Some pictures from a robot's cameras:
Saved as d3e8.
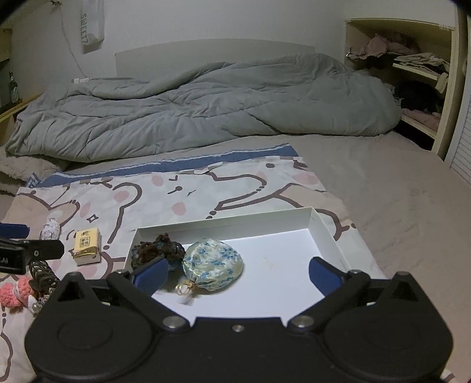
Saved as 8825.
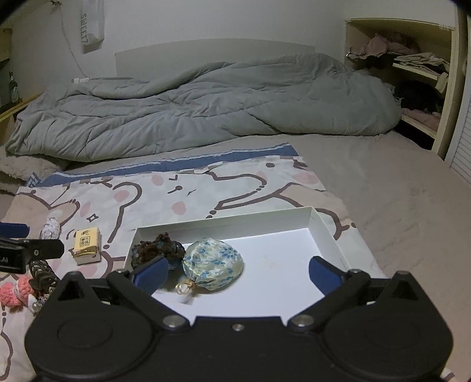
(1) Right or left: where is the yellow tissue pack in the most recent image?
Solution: left
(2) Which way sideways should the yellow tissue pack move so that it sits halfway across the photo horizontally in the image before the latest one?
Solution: right
